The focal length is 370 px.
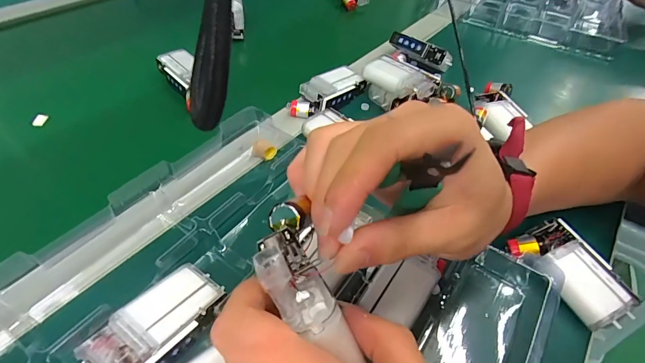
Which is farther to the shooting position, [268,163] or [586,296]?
[268,163]

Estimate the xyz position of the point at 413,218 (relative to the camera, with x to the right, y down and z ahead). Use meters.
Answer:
(0.041, 0.017, 0.166)

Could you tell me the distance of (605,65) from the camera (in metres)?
0.515

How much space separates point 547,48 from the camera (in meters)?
0.533

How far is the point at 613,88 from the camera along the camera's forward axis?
0.495m

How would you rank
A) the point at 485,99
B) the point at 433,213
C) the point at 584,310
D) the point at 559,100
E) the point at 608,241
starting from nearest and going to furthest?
1. the point at 433,213
2. the point at 584,310
3. the point at 608,241
4. the point at 485,99
5. the point at 559,100

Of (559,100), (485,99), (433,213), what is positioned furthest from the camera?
(559,100)

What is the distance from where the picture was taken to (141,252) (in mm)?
286

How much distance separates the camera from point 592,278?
25.9 centimetres

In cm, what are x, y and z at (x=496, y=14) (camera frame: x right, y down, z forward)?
(26.5, -25.4, 55.7)

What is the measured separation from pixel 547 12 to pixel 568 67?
126 mm

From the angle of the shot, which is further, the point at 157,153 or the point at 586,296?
the point at 157,153

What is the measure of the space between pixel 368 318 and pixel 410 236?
0.041 m

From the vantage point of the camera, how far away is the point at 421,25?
0.556 meters

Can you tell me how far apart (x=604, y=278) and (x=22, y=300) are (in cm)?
39.5

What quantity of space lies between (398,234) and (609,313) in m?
0.193

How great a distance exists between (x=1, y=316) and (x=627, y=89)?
0.692 m

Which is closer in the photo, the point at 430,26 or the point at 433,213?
the point at 433,213

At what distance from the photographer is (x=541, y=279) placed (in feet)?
0.832

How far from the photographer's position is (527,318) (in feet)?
0.824

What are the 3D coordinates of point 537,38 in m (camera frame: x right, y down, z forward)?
(0.315, -0.209, 0.536)

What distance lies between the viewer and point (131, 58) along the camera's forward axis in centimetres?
66.9

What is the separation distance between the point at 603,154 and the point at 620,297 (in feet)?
0.328
